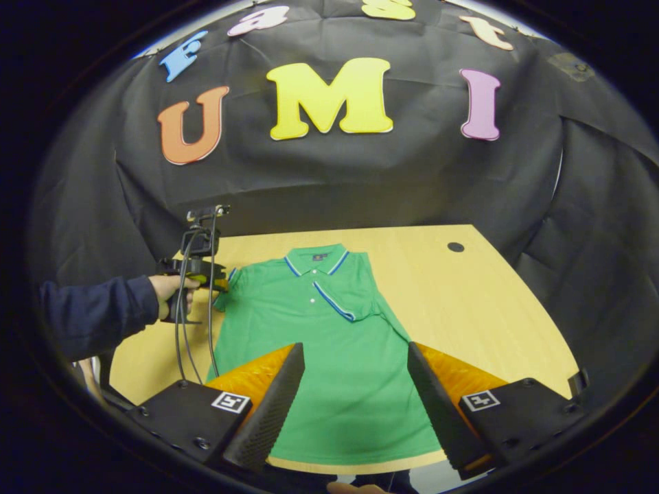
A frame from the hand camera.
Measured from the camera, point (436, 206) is 67.1 cm away.
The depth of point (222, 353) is 36.6 cm.
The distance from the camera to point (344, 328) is 40.8 cm.
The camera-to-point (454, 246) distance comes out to 61.0 cm.
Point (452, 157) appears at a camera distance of 54.6 cm.
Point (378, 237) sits 69.8 cm from the camera.
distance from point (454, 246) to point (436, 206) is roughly 17.0 cm
